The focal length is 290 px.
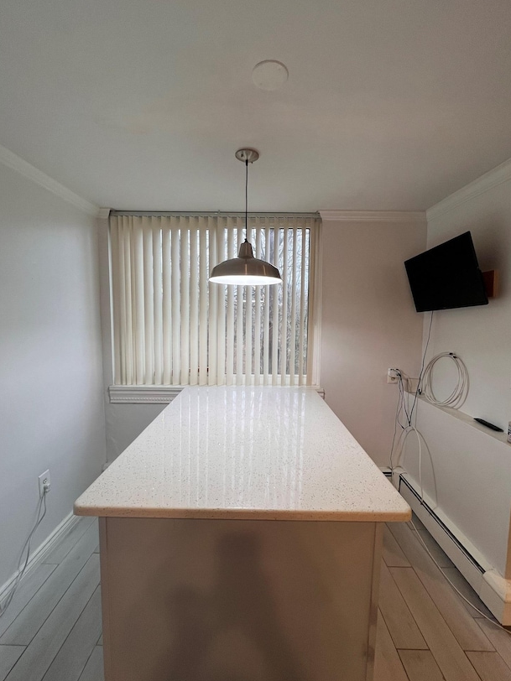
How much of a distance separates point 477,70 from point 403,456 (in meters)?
2.60

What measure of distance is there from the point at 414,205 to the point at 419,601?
2.67m

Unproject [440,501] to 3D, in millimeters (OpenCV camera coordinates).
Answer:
(1311, 1145, 2083)

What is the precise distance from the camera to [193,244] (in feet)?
8.46

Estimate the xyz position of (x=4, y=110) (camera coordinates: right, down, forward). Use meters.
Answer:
(-1.09, -1.00, 1.24)

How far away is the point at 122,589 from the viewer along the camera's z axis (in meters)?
0.92

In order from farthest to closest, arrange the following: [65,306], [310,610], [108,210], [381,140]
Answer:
[108,210] → [65,306] → [381,140] → [310,610]

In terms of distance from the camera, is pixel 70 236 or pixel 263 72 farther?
pixel 70 236

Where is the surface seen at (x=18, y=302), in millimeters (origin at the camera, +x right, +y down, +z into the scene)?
(-1374, -223, 1677)

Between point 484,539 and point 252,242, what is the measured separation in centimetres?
258

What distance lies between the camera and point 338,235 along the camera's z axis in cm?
255

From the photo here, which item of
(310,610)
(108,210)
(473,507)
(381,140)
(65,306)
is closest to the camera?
(310,610)

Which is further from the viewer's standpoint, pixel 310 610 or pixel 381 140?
pixel 381 140

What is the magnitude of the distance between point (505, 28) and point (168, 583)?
6.59 ft

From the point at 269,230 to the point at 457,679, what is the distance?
288cm

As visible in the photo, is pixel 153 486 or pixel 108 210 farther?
pixel 108 210

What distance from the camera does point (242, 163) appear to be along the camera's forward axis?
1.72 meters

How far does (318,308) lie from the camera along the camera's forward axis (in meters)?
2.64

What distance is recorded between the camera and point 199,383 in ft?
8.82

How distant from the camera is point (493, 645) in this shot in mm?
1410

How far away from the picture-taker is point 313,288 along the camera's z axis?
2.63m

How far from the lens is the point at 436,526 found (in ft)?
6.64

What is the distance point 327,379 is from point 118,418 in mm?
1943
